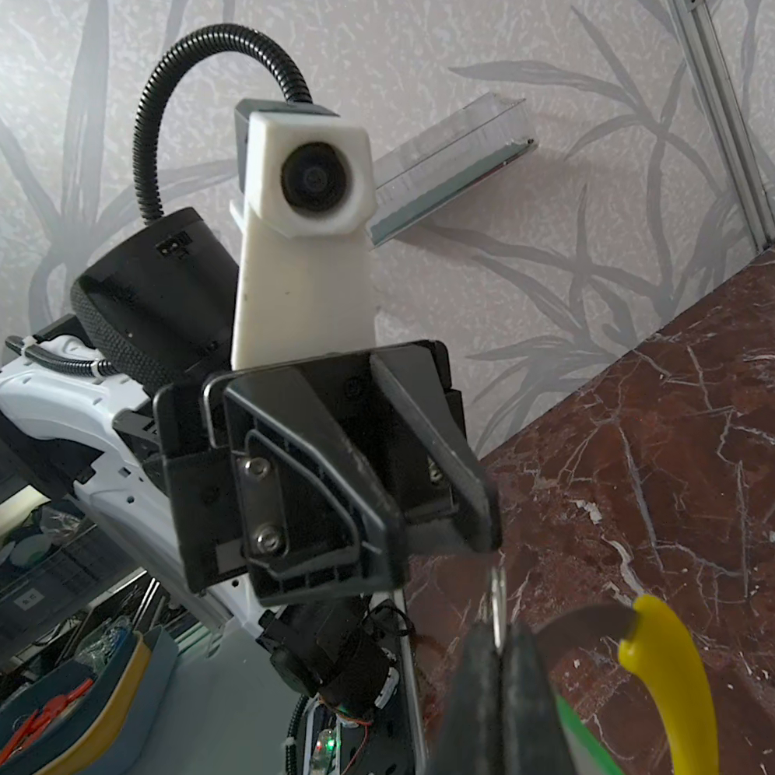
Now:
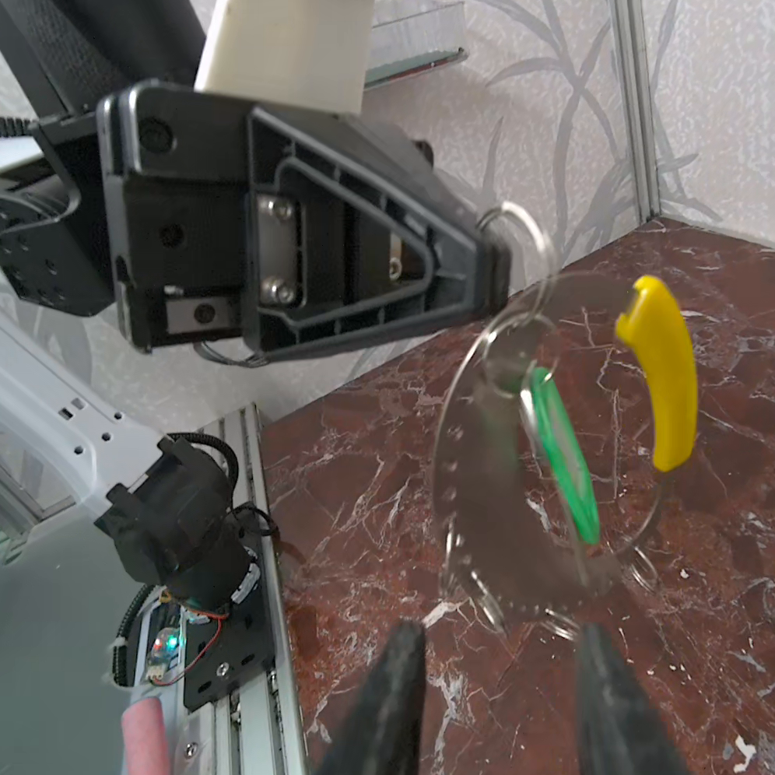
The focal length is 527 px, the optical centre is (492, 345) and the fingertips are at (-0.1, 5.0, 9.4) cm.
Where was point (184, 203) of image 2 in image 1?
[215, 467]
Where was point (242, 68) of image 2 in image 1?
[264, 335]
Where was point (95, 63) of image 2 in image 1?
[155, 358]
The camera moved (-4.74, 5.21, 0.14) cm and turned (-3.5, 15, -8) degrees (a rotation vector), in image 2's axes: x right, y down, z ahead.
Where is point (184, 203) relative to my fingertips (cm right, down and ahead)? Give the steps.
In image 1: (215, 467)
Lens distortion: small, but non-square pixels can throw off triangulation
Depth ≈ 13.8 cm
Right of the camera ≈ -8.1 cm
Down from the camera ≈ -3.5 cm
Offset = (right, down, depth) - fingertips = (-8.1, -3.5, 13.8) - (-0.1, 5.0, 9.4) = (-8.0, -8.5, 4.4) cm
Would closing now pinch that exact spot? no
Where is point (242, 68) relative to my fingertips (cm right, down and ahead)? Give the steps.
In image 1: (264, 335)
Lens distortion: small, but non-square pixels can throw off triangulation
Depth ≈ 15.1 cm
Right of the camera ≈ -7.2 cm
Down from the camera ≈ -7.4 cm
Offset = (right, down, depth) - fingertips = (-7.2, -7.4, 15.1) - (-0.1, 5.0, 9.4) = (-7.1, -12.4, 5.7) cm
Would closing now pinch that exact spot? no
